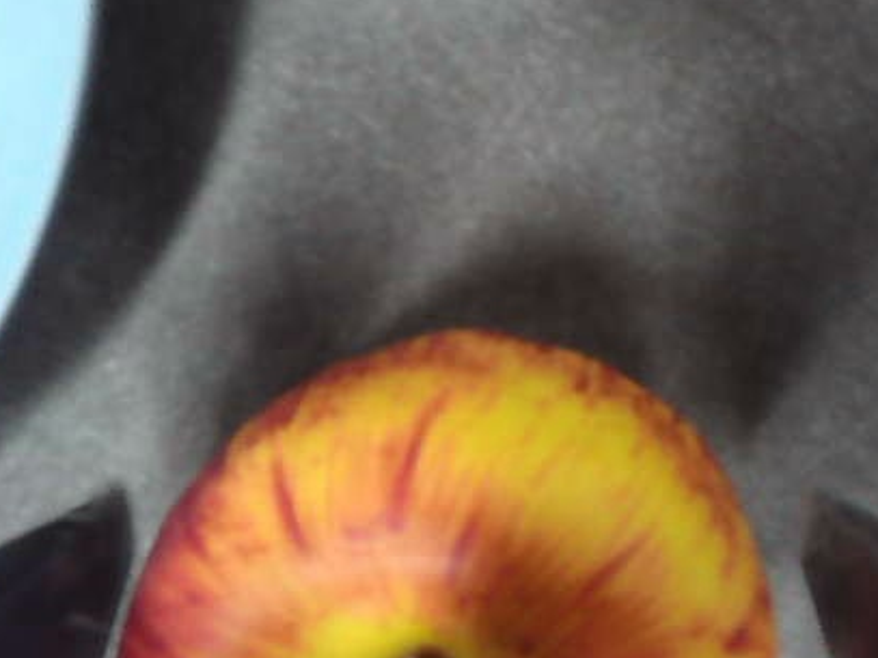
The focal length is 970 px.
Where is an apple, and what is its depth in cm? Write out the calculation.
Location: (467, 557)
Opposite edges: (136, 590), (766, 590)
Apparent span = 766 - 136 = 630 px
True span ≈ 6.0 cm
Distance = focal length × true span / apparent span = 970 × 6.0 / 630 = 9.2 cm
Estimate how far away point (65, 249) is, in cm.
14.2
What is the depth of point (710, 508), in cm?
9.1
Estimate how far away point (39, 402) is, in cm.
14.5
